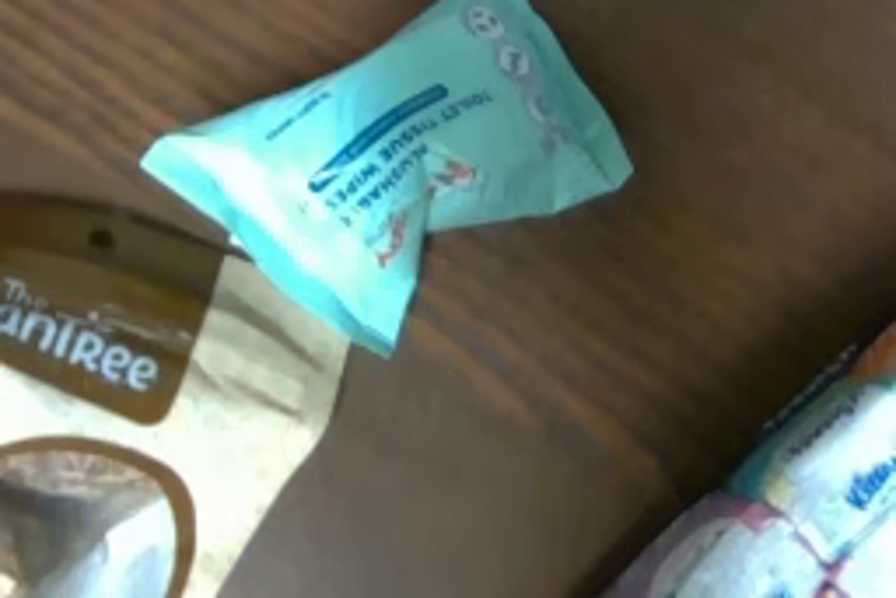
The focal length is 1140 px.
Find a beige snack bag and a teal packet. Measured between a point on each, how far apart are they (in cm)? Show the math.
Beige snack bag: at (89, 368), depth ≈ 31.1 cm
Teal packet: at (453, 138), depth ≈ 32.6 cm
Difference in the image plane ≈ 11.9 cm
Depth difference = 32.6 - 31.1 = 1.5 cm
Distance = √(difference in the image plane² + depth difference²) = √(11.9² + 1.5²) = 12.0 cm
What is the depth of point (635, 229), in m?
0.379
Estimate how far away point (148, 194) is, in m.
0.355
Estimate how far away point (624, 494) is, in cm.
37.5
